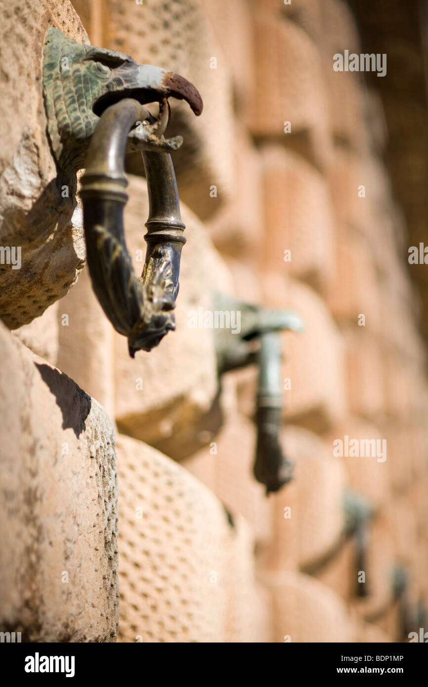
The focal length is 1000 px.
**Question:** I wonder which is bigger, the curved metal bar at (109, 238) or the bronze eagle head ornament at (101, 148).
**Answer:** The bronze eagle head ornament

